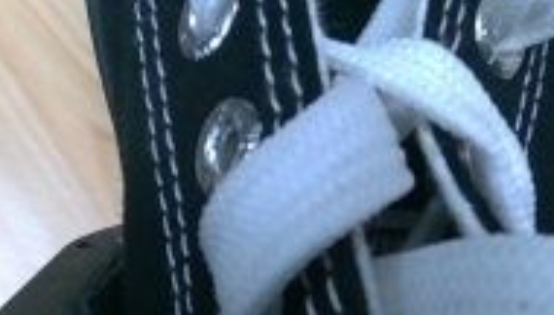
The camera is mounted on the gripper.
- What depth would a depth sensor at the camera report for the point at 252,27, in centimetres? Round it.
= 6
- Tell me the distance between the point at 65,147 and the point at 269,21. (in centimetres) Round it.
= 15
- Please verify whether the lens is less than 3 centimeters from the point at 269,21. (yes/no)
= no
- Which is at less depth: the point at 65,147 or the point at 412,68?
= point at 412,68
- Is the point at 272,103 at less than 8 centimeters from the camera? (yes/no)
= yes
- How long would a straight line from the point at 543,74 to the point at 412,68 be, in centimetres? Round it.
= 2
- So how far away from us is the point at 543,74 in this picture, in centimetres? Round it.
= 7
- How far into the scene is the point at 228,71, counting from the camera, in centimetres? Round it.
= 7
